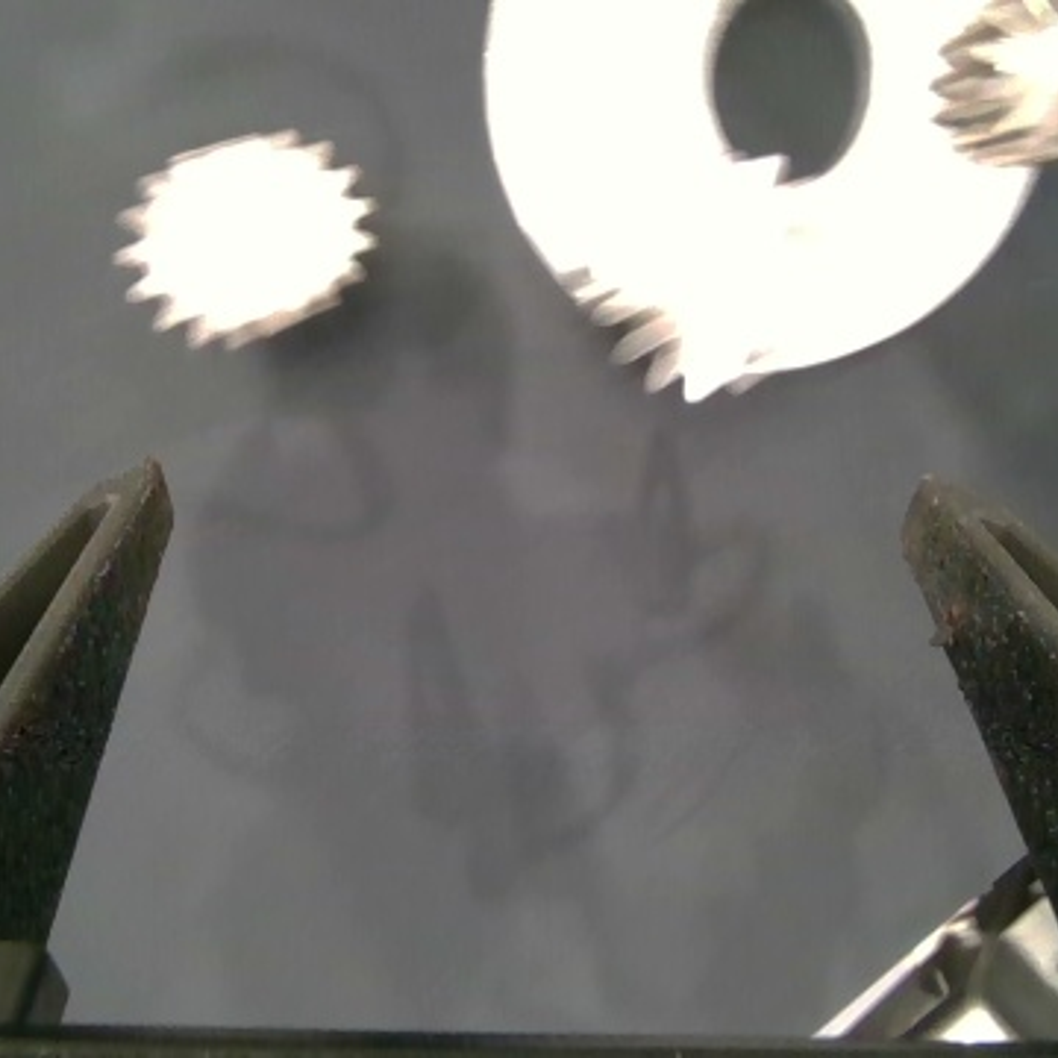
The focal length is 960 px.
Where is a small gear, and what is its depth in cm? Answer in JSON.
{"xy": [254, 245], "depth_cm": 20.9}
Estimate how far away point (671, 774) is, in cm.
27.7
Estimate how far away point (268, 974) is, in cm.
27.6
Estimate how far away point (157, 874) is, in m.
0.265
